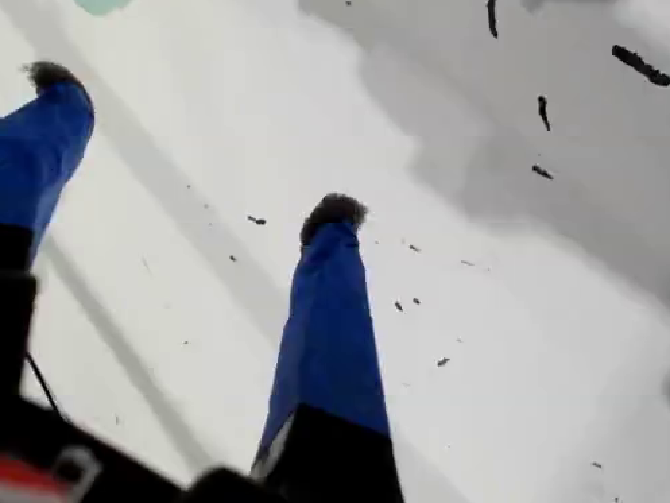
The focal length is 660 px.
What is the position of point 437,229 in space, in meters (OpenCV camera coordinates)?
(0.033, -0.007, 0.218)

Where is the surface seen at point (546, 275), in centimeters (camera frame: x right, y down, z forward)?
(6.3, 0.7, 20.0)

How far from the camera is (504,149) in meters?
0.192

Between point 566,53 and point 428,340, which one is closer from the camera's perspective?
point 566,53

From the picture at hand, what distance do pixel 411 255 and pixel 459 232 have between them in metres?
0.022

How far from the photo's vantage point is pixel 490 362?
22.5cm

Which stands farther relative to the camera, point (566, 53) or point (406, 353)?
point (406, 353)

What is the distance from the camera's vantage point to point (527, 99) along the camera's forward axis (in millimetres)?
182

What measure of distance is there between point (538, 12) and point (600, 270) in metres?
0.071

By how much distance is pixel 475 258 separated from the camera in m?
0.213

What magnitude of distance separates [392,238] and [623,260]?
74mm

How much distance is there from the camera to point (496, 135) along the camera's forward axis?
7.54 inches

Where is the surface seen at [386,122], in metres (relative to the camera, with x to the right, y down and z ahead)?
(0.016, -0.041, 0.212)

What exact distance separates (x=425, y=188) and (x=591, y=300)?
6.0 cm

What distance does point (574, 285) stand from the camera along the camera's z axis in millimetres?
195

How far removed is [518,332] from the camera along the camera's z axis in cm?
21.4

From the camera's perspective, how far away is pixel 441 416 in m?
0.250

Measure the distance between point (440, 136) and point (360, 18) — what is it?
4.3 cm

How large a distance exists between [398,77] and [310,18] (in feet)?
0.119

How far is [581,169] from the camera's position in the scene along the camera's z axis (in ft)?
0.592
